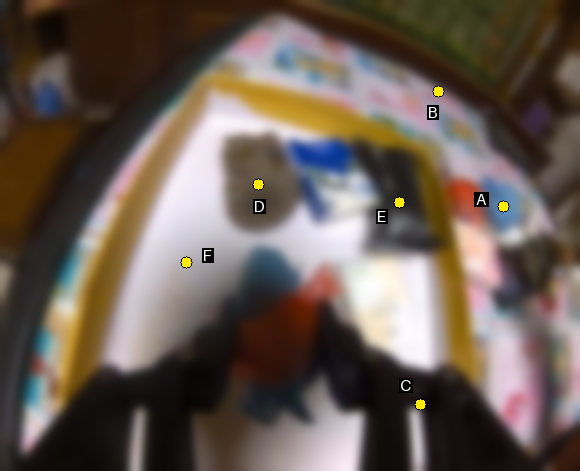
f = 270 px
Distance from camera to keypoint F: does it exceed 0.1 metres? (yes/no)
Yes
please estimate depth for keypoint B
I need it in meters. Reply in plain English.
Keypoint B sits 0.51 metres from the camera.
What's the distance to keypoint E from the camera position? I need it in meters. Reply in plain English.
Along the camera's viewing axis, keypoint E is 0.19 metres out.
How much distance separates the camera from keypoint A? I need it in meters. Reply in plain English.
Keypoint A appears at a camera distance of 0.23 metres.
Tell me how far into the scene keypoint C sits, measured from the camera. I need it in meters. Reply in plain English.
The depth of keypoint C is 0.06 metres.
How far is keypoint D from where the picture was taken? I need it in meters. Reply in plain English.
The camera is separated from keypoint D by 0.18 metres.
